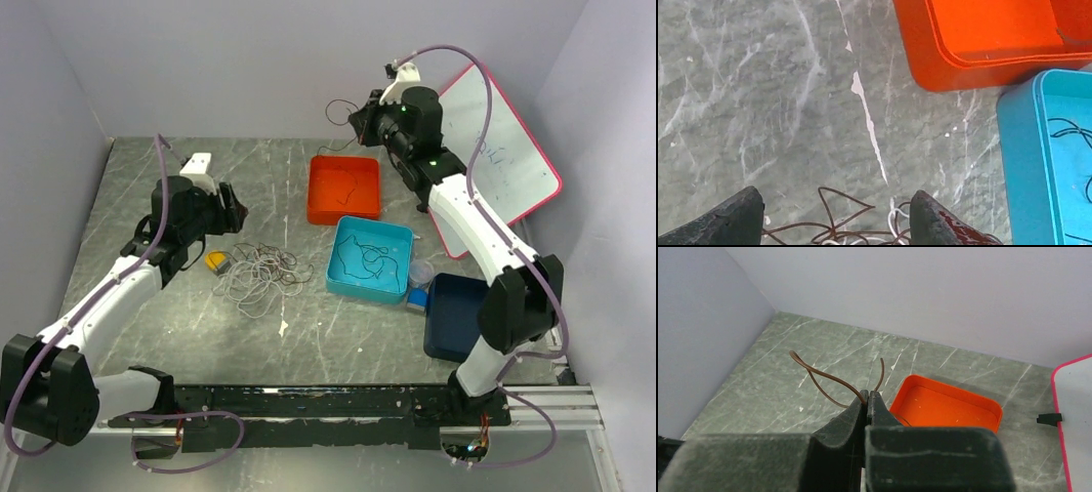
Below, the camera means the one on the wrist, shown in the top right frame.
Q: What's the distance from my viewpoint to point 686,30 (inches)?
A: 13.1 in
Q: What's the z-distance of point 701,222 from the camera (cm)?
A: 10.4 cm
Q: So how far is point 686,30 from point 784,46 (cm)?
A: 7.8 cm
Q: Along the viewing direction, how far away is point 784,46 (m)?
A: 0.356 m
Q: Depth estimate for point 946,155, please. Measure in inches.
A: 14.8 in
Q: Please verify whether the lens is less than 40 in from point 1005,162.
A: Yes
